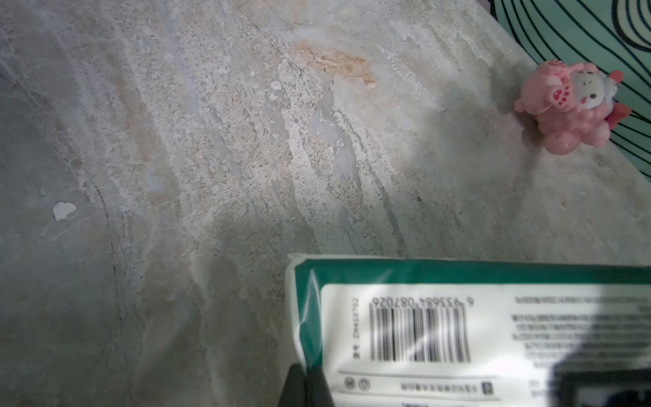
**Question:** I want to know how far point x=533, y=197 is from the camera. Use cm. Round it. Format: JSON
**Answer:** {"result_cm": 22}

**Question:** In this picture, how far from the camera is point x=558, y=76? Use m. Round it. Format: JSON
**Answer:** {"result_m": 0.21}

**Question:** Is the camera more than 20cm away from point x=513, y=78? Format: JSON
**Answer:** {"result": true}

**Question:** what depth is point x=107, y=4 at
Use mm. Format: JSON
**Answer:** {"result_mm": 144}

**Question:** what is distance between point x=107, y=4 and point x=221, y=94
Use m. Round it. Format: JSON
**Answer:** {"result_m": 0.07}

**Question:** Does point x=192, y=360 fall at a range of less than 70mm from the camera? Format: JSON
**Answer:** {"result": false}

